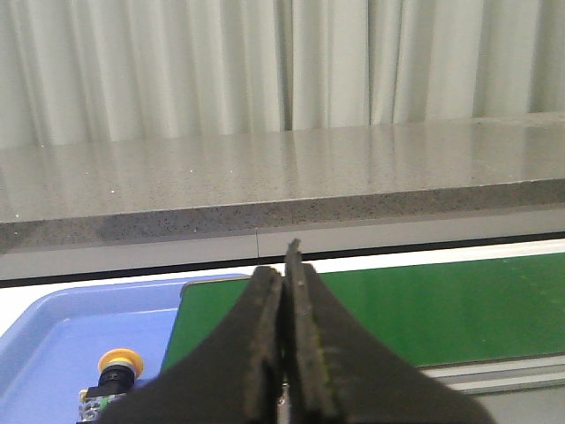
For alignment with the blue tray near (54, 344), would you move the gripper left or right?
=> left
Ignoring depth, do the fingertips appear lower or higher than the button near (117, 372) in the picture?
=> Higher.
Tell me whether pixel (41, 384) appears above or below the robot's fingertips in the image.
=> Below.
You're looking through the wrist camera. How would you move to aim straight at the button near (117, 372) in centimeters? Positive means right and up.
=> (-13.8, -20.2)
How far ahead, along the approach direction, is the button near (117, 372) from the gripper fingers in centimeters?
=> 20.3
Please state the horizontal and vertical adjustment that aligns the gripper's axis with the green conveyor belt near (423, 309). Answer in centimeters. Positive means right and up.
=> (12.2, -15.0)
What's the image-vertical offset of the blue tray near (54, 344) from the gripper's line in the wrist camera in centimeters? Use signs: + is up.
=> -24.1
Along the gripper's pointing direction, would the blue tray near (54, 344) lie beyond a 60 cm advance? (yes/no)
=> No.
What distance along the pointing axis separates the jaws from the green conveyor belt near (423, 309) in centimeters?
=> 21.5
